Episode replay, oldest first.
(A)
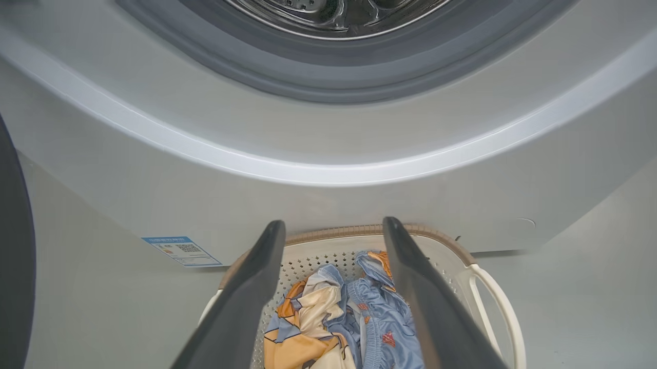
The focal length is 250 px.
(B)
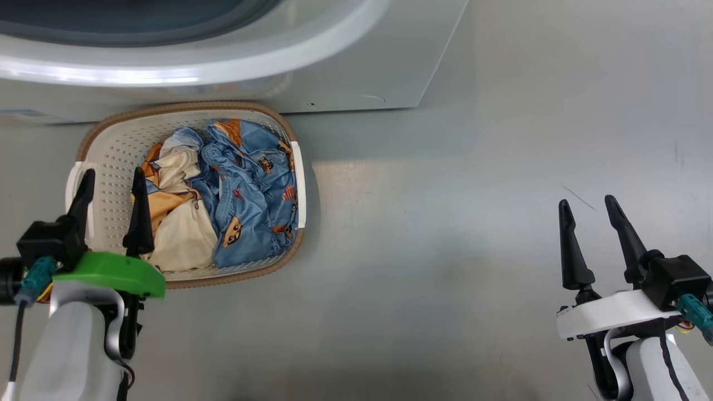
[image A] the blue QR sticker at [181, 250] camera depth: 361 millimeters.
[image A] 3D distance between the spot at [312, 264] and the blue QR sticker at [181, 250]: 193 millimeters.
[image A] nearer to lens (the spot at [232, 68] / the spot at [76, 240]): The spot at [232, 68].
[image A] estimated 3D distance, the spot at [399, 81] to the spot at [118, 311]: 540 millimeters.
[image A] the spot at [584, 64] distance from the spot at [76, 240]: 796 millimeters.
